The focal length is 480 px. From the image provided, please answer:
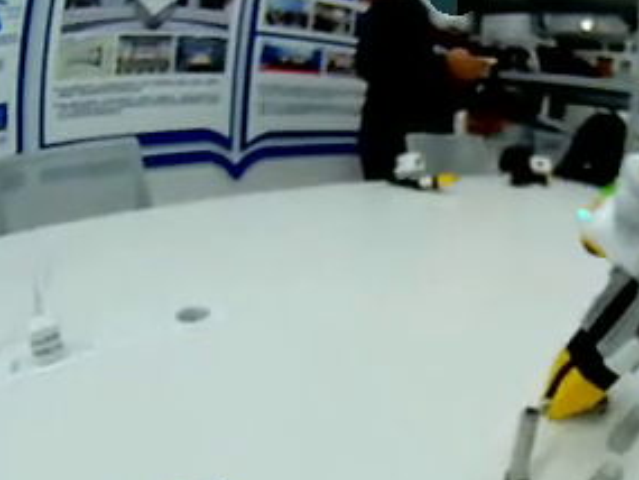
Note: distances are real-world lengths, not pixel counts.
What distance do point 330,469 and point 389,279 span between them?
0.356 m

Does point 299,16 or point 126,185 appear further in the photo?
point 299,16

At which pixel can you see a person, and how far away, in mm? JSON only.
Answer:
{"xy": [415, 54], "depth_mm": 1521}

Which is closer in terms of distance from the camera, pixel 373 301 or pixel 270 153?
pixel 373 301

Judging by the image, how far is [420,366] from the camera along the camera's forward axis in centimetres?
40.5

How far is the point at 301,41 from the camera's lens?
2428mm

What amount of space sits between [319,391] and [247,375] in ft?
0.221

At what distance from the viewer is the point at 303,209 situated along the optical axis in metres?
1.007

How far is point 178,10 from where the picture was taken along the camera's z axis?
1.984m

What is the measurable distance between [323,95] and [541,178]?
146.5cm

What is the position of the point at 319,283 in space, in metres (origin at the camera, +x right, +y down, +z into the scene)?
(0.000, 0.055, 0.604)

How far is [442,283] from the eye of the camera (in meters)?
0.600

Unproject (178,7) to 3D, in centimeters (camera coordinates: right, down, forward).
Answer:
(-73.4, -105.3, 198.3)

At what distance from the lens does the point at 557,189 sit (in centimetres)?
148.2

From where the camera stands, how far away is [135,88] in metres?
1.995

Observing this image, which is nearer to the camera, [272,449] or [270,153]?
[272,449]

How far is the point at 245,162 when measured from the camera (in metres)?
2.455

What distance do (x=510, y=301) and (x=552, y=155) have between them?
2225 mm
